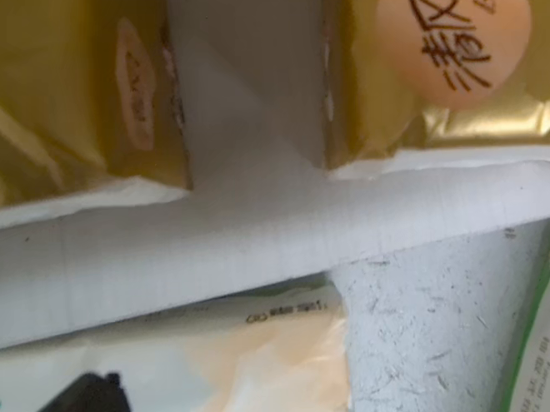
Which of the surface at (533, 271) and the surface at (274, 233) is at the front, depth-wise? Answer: The surface at (274, 233).
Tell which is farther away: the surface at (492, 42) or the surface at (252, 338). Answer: The surface at (252, 338).
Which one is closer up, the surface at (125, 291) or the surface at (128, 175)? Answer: The surface at (128, 175).
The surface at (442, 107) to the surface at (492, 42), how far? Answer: 1.6 centimetres.
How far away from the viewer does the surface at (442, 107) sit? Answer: 10.1 centimetres.
